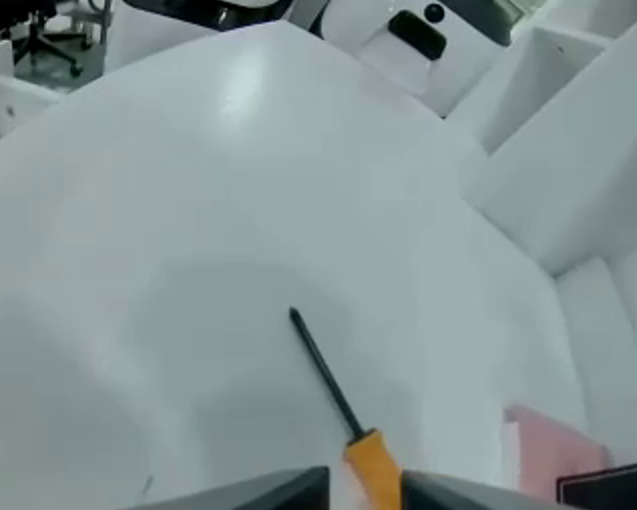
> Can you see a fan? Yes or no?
no
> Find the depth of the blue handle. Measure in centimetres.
blue handle not found
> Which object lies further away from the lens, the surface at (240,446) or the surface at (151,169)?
the surface at (151,169)
